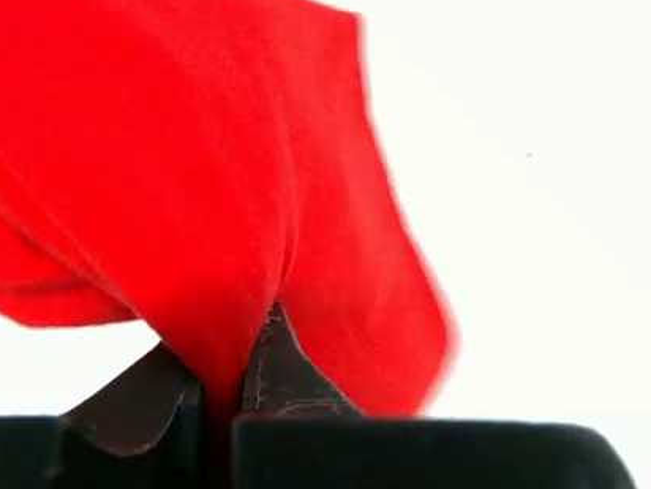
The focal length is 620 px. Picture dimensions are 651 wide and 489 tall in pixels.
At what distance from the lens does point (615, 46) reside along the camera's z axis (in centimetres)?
39.0

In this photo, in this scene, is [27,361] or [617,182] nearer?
[27,361]

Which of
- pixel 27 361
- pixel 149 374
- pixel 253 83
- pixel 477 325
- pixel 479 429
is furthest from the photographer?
pixel 477 325

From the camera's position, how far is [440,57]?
1.221 ft

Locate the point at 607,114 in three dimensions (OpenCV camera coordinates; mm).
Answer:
(166, -77, 383)

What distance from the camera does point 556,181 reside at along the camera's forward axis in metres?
0.373

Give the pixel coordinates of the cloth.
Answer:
[163,144]

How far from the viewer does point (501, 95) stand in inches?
14.76

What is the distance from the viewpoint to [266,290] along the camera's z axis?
0.118m

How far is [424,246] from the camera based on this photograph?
35.6cm

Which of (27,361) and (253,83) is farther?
(27,361)

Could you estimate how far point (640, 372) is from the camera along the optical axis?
366 millimetres

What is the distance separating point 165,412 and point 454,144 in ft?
1.023

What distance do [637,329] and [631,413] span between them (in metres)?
0.047

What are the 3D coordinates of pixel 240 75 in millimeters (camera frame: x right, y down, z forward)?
(-20, -39, 142)

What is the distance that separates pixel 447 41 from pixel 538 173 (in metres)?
0.093

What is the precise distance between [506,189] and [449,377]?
0.112 metres

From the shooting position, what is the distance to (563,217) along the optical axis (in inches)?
14.60
